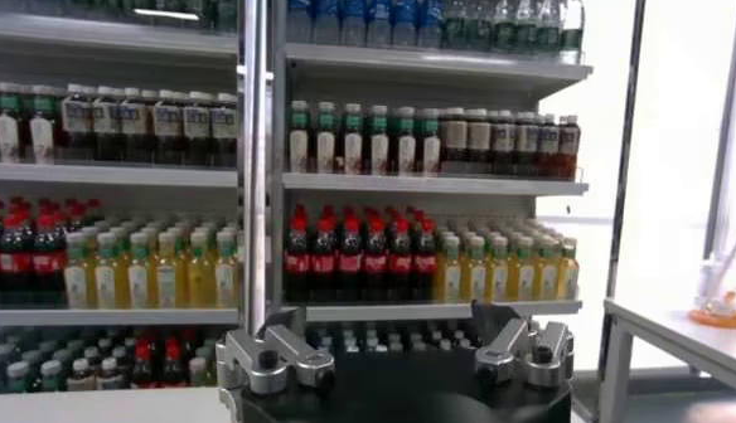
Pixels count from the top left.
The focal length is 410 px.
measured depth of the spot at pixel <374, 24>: 115.5 cm.
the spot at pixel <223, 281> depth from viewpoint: 109.8 cm.
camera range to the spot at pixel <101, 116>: 105.3 cm.
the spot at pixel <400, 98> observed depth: 142.5 cm.
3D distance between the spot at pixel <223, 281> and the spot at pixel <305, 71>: 65.0 cm.
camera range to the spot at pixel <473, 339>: 128.3 cm.
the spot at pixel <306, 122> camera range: 113.2 cm.
